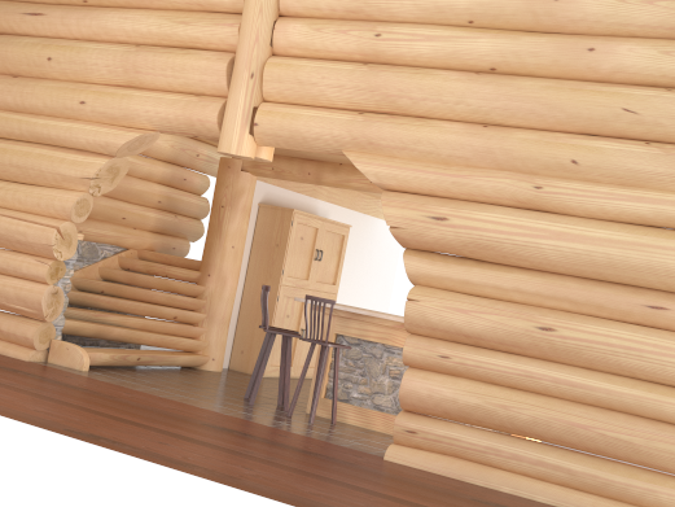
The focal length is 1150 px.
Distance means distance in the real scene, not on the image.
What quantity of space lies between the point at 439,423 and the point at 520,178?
2.32 meters

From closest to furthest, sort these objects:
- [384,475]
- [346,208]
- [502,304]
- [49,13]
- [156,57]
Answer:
[384,475]
[502,304]
[156,57]
[49,13]
[346,208]

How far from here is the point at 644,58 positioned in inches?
394

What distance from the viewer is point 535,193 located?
10.3 metres

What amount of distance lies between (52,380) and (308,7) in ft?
15.0

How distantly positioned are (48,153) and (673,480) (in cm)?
758

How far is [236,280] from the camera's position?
15.8 meters

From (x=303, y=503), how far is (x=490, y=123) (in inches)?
174

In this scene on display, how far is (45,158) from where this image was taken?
13.0 m

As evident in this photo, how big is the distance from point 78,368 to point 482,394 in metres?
4.87

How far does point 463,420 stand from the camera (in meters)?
10.4

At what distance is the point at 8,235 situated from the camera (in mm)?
12933

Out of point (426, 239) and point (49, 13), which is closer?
point (426, 239)

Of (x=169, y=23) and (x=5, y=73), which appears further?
(x=5, y=73)

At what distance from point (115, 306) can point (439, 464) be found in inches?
241

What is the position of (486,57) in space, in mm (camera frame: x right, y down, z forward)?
(1366, -1799, 10694)

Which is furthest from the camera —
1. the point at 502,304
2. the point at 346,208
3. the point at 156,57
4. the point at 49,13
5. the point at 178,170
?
the point at 346,208

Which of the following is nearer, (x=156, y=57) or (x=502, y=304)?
(x=502, y=304)

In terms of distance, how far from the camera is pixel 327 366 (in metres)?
12.9

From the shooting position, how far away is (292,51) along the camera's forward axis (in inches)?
460

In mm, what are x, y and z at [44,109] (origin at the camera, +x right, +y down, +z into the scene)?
(-3347, -1646, 12999)

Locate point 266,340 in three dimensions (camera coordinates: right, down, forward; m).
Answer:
(-0.82, 1.00, 13.23)

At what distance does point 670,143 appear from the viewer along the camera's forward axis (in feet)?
32.7
